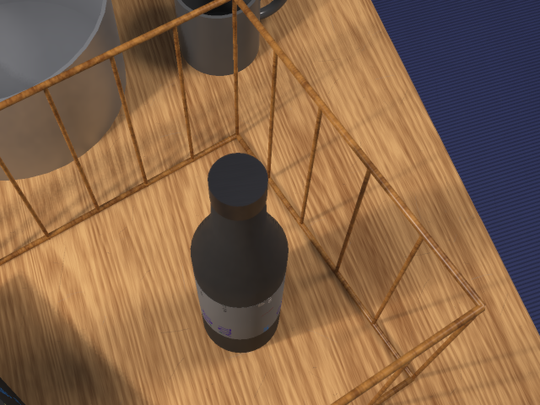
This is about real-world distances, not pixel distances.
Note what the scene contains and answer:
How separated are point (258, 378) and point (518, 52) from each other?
4.902 feet

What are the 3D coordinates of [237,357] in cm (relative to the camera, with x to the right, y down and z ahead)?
(-2.5, 11.8, 55.0)

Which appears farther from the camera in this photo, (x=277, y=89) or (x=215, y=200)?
(x=277, y=89)

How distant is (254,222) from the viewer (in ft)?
1.228

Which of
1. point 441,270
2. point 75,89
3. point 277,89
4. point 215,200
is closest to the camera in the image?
point 215,200

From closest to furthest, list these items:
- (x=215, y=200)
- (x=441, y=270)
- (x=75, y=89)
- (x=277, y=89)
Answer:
(x=215, y=200) → (x=75, y=89) → (x=441, y=270) → (x=277, y=89)

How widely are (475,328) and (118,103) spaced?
0.356 meters

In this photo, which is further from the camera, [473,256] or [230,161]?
[473,256]

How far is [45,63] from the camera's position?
65.7 cm

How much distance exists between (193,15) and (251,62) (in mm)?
209

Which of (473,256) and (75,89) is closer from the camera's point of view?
(75,89)

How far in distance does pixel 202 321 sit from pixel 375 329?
0.442ft

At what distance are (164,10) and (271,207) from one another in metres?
0.232

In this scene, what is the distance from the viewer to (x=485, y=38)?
1.816 m

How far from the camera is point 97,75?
0.567 meters

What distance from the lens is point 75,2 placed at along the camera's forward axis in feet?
2.204

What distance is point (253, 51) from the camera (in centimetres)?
65.9

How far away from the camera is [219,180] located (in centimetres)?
35.6

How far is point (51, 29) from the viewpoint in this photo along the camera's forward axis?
26.55 inches

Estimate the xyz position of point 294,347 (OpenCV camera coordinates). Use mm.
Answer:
(19, 112, 555)

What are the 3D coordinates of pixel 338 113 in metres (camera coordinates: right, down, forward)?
(0.062, -0.080, 0.648)

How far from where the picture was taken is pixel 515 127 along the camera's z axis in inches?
67.07

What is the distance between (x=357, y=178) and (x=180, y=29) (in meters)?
0.202
